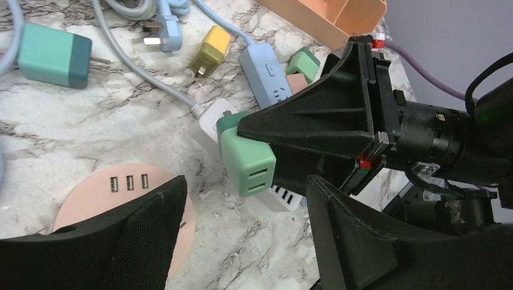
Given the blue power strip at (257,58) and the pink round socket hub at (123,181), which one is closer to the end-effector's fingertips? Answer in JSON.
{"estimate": "pink round socket hub"}
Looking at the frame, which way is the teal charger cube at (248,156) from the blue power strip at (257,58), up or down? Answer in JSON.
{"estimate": "down"}
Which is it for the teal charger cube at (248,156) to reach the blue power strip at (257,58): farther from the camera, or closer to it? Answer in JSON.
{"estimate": "farther"}
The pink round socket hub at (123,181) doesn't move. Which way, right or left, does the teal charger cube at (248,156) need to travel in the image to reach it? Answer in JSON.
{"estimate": "left"}
